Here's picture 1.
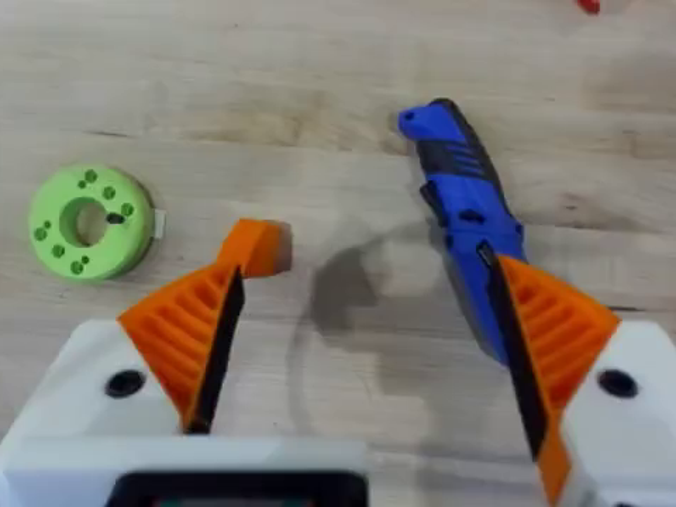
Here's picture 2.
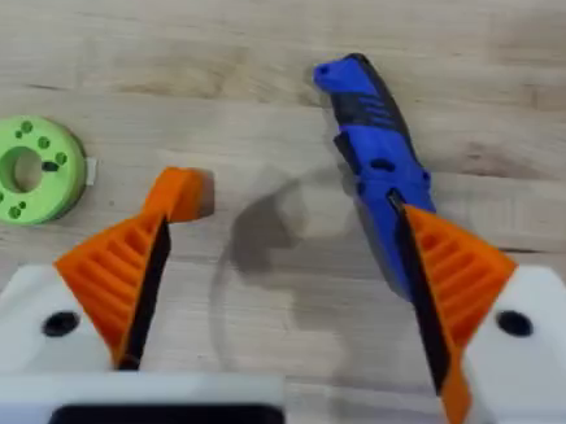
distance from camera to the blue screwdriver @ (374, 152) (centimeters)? Roughly 35.0 centimetres
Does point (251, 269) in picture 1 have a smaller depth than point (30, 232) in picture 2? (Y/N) Y
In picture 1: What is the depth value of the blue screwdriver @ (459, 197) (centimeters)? Roughly 35.3 centimetres
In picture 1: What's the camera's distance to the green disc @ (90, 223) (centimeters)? Roughly 41.1 centimetres
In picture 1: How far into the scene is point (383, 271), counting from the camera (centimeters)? Roughly 39.2 centimetres
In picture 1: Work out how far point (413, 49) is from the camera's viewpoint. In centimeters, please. Roughly 39.6 centimetres
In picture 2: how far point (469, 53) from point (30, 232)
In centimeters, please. Roughly 39.3 centimetres
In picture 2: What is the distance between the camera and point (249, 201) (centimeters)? Roughly 39.1 centimetres
